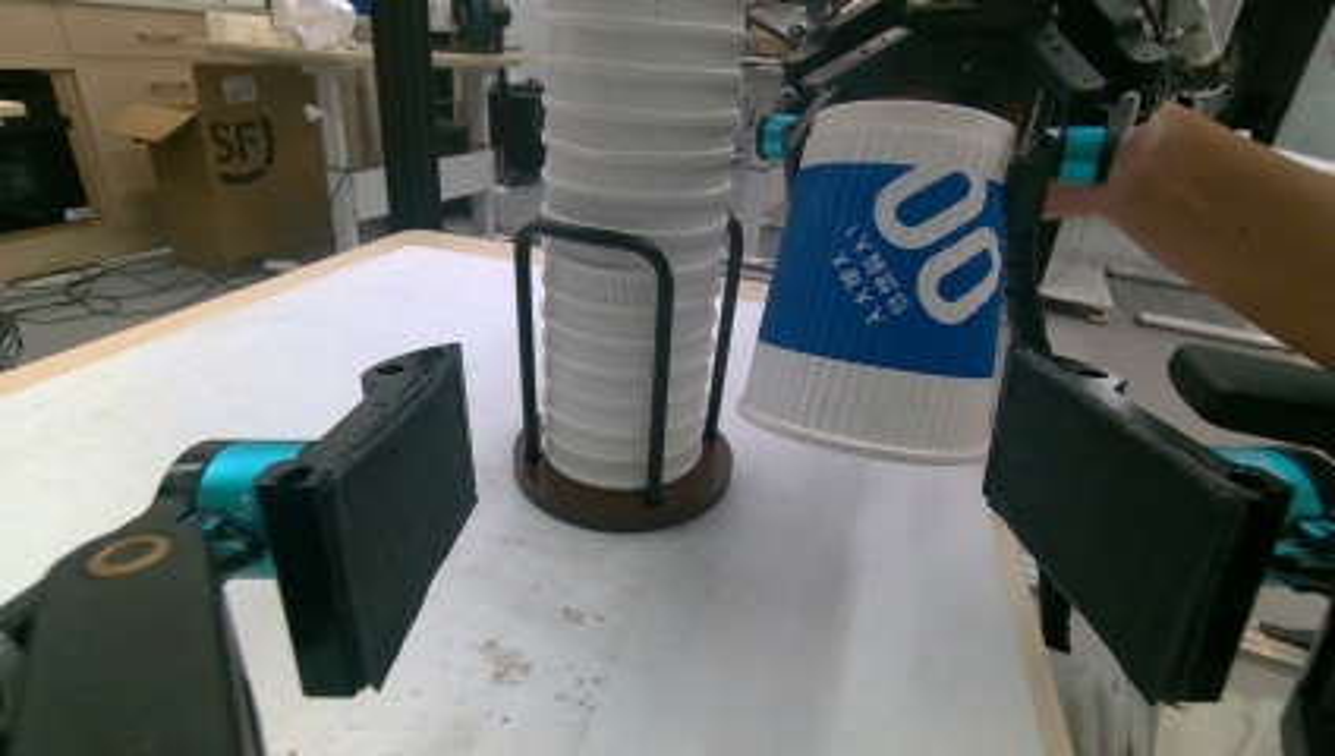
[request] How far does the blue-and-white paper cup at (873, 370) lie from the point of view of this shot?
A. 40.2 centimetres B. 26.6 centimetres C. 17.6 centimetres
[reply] C
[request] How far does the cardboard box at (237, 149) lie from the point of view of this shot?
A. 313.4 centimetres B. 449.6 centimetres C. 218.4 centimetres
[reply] C
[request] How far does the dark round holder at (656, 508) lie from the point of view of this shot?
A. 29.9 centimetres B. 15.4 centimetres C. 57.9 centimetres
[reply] A
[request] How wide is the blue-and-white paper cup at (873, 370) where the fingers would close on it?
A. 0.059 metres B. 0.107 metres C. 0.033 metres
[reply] A
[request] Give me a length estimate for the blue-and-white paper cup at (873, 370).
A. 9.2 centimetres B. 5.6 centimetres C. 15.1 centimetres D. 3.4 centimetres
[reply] A
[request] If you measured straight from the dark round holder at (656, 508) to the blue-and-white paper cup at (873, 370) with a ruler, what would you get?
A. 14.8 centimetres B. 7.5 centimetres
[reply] A
